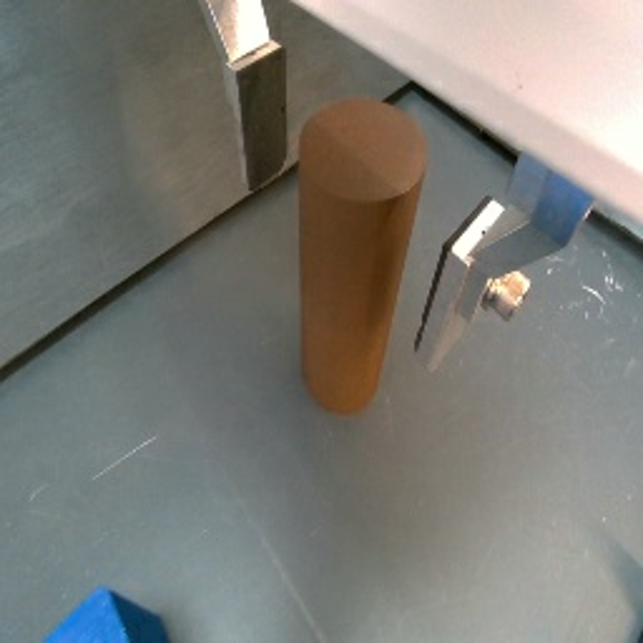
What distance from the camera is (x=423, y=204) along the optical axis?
0.861ft

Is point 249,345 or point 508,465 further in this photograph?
point 249,345

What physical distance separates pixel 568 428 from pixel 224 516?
0.549ft

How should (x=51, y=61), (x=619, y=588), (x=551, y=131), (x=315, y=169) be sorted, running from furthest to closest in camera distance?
1. (x=51, y=61)
2. (x=619, y=588)
3. (x=315, y=169)
4. (x=551, y=131)

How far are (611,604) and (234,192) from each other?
242 millimetres

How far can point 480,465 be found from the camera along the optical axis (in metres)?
0.18

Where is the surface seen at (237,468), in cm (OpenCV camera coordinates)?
(-3.5, 5.0, 18.0)

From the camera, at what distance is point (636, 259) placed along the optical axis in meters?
0.24

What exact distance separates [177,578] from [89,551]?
0.04 meters

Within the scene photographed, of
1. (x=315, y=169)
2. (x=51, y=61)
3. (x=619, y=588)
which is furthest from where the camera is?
(x=51, y=61)

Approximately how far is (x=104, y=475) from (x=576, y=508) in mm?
213

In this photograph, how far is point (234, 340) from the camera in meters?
0.21

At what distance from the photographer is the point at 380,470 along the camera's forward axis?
0.18 metres

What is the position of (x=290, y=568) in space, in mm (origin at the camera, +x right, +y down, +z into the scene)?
(-10, 76, 162)

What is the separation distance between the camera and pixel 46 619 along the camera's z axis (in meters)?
0.15

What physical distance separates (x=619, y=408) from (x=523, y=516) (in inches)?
2.90

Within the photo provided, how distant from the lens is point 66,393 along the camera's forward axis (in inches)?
7.68

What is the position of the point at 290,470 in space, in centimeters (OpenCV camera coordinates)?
(-1.1, 5.0, 18.0)

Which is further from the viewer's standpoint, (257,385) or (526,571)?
(257,385)

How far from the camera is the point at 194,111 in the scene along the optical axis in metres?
0.23

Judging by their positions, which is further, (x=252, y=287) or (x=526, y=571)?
(x=252, y=287)

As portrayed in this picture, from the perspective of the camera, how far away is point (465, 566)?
6.42 inches

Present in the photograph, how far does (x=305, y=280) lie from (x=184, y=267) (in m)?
0.11
